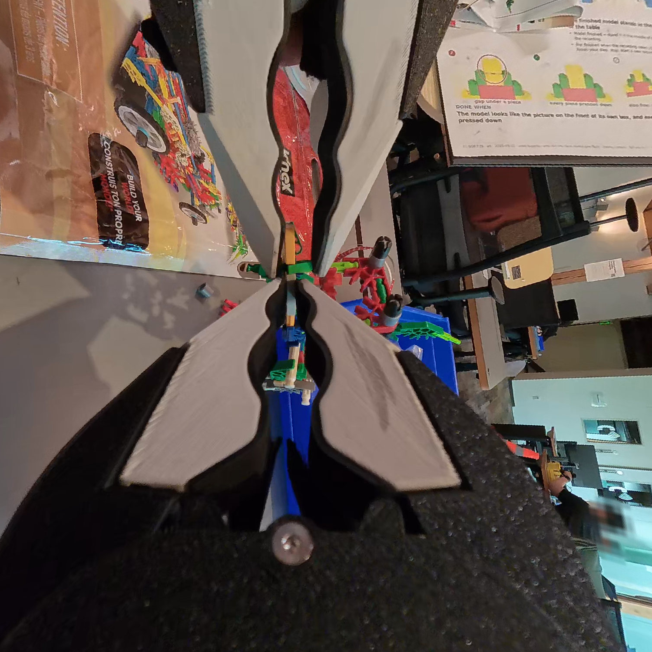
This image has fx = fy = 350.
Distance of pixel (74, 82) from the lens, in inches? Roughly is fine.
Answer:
Approximately 7 in.
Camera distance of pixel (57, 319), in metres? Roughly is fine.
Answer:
Approximately 0.18 m.
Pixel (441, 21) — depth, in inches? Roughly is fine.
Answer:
Approximately 4 in.
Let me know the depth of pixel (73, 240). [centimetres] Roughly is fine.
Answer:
Approximately 18 cm.
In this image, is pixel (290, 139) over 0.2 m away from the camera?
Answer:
Yes.
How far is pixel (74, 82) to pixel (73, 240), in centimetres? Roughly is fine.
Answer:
Approximately 9 cm.
